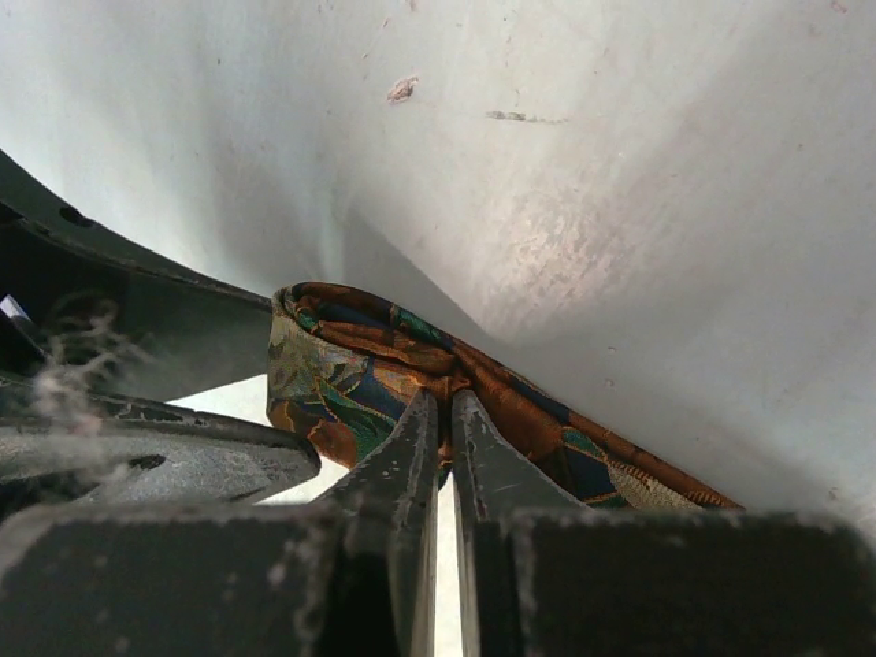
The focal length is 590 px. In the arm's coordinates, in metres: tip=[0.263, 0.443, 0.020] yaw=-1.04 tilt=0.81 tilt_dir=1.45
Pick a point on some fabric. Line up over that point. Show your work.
Fabric: at (342, 377)
Going straight down, the gripper lands at: (472, 382)
Offset right in the image ≈ -0.024 m
Offset up in the image ≈ 0.003 m
Image right, in the arm's axes = (cos(yaw), sin(yaw)) = (cos(-1.04), sin(-1.04)) = (0.506, -0.862)
Image up, in the arm's axes = (-sin(yaw), cos(yaw)) = (0.862, 0.506)
Move = offset right * image right + offset up * image up = -0.024 * (0.506, -0.862) + 0.003 * (0.862, 0.506) = (-0.010, 0.022) m
Target = tip + move = (0.263, 0.443) + (-0.010, 0.022) = (0.253, 0.465) m
Distance to move = sqrt((-0.010)^2 + 0.022^2) = 0.024 m
Lined up before moving (within 0.02 m)? 0.024 >= 0.02, so no
